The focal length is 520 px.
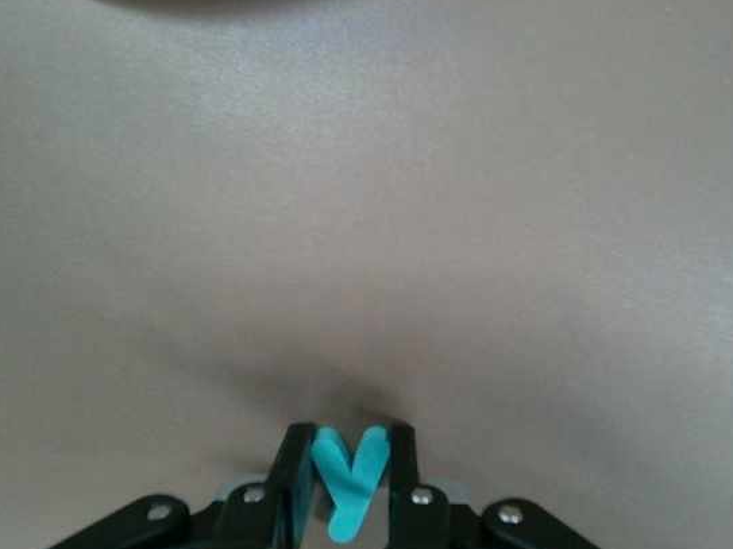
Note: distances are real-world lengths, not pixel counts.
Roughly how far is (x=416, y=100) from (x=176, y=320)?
0.316 ft

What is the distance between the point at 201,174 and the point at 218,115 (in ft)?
0.058

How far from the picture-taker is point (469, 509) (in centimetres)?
12.2

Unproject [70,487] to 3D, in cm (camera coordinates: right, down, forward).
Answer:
(-9.2, 6.7, 16.6)

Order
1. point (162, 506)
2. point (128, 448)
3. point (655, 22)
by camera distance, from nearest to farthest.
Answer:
point (162, 506) < point (655, 22) < point (128, 448)

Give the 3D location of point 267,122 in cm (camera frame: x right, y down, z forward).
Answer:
(-2.8, -4.4, 15.2)

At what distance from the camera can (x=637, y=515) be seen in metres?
0.158

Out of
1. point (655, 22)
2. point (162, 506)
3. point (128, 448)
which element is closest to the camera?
point (162, 506)

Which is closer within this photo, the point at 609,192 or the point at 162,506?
the point at 162,506

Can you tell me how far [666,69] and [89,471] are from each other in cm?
21.1

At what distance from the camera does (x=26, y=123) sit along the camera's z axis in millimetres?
155

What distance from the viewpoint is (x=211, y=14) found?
0.149 metres

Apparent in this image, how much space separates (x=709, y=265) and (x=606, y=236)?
0.105 ft

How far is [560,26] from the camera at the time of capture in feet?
0.475

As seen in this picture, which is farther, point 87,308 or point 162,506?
point 87,308

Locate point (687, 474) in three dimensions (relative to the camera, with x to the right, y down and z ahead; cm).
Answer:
(9.9, 6.2, 15.6)

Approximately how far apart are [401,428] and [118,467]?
0.089 m

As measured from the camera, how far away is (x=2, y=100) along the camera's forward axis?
155 mm

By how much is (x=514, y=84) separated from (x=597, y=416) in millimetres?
102

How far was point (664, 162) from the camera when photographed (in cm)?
14.7

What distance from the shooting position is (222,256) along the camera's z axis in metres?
0.156

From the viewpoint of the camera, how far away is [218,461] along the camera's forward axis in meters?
0.163
